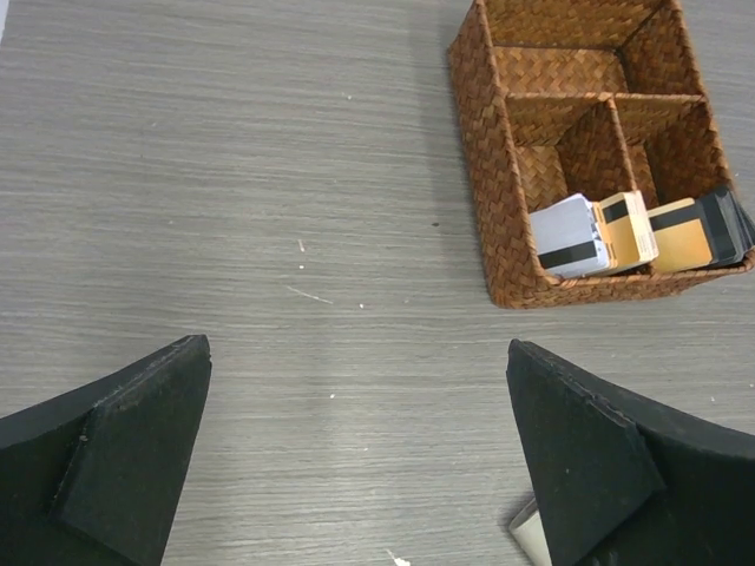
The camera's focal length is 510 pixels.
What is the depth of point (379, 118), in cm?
44.8
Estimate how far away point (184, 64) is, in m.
0.43
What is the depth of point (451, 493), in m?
0.38
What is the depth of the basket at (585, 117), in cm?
42.2
